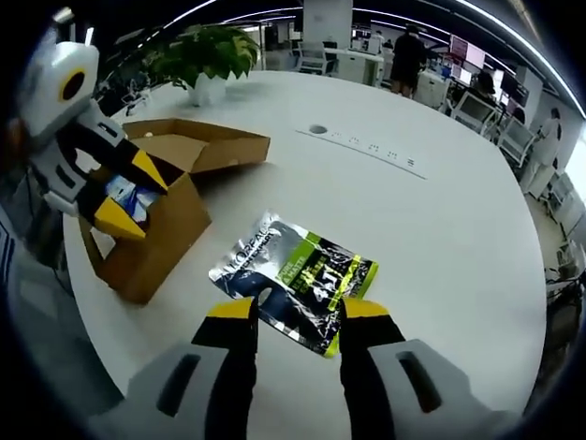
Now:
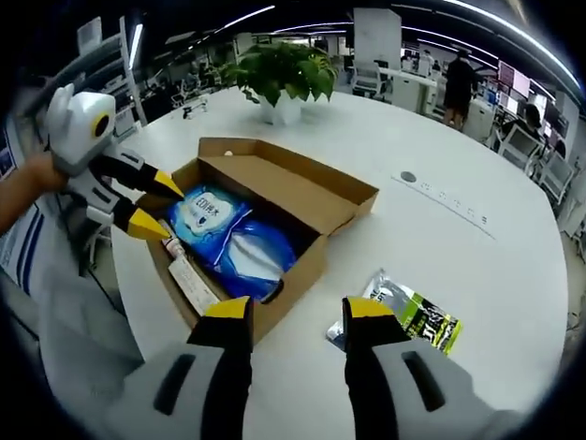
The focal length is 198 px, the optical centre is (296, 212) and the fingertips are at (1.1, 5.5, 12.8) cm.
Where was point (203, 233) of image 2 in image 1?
[120, 200]
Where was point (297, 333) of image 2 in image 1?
[184, 278]
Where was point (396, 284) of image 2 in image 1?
[287, 224]
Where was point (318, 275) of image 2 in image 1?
[207, 225]
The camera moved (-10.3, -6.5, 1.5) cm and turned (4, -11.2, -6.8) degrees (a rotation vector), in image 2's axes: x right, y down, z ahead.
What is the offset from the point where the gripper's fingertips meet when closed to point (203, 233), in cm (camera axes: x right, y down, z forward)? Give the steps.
Match in image 1: (120, 200)
Lens distortion: too large to triangulate
Estimated depth ≈ 27.3 cm
Right of the camera ≈ -14.0 cm
Down from the camera ≈ 3.1 cm
From the fingertips = (right, down, depth) - fingertips = (-14.0, 3.1, 27.3) - (1.1, 5.5, 12.8) = (-15.1, -2.4, 14.5) cm
Would closing now pinch that exact spot? no
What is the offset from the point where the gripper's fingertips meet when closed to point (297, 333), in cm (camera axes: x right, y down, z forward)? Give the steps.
Match in image 1: (184, 278)
Lens distortion: too large to triangulate
Estimated depth ≈ 20.4 cm
Right of the camera ≈ 0.1 cm
Down from the camera ≈ 14.4 cm
From the fingertips = (right, down, depth) - fingertips = (0.1, 14.4, 20.4) - (1.1, 5.5, 12.8) = (-1.0, 8.9, 7.6) cm
Would closing now pinch that exact spot? no
